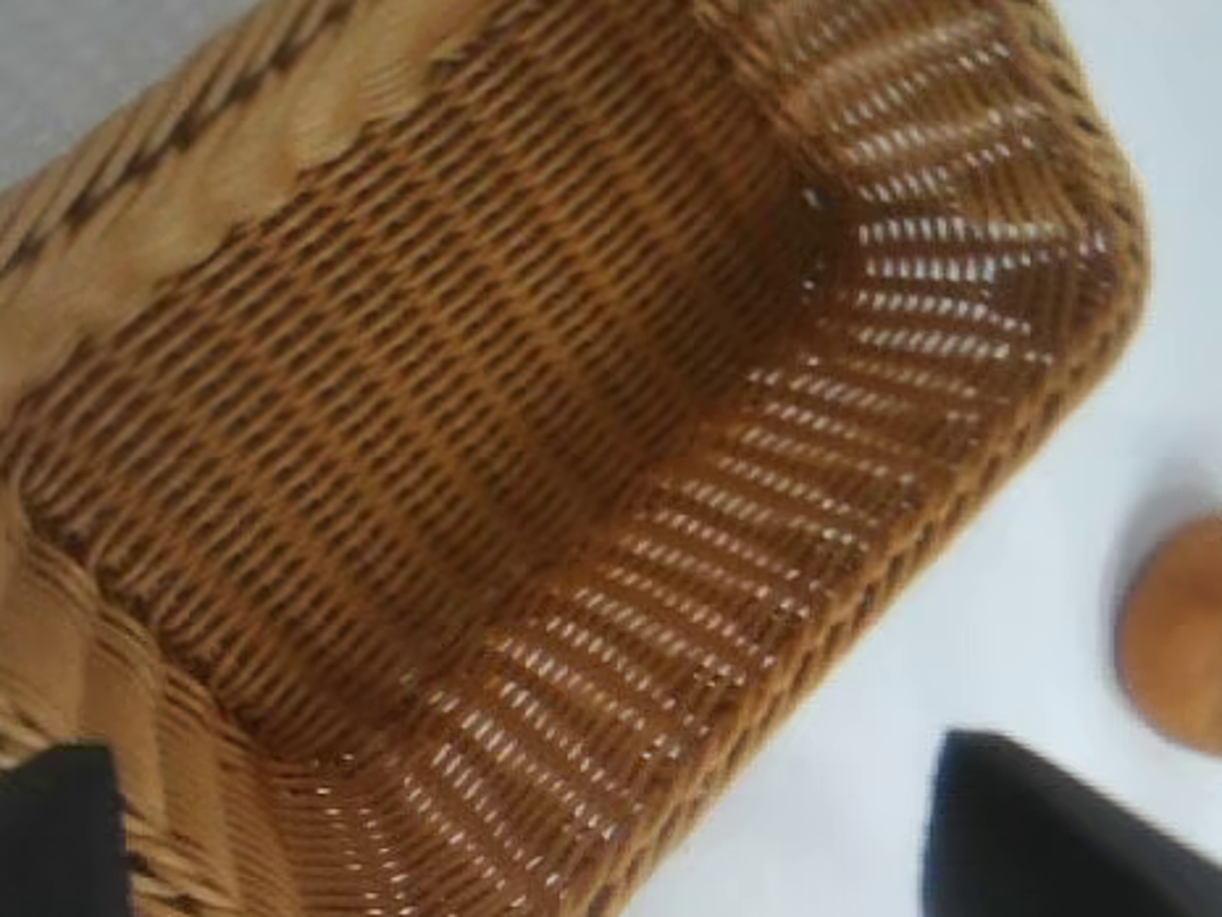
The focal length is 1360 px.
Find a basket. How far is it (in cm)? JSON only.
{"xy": [424, 437], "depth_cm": 35.5}
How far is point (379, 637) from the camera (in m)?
0.357
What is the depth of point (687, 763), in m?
0.310
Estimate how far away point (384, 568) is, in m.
0.355
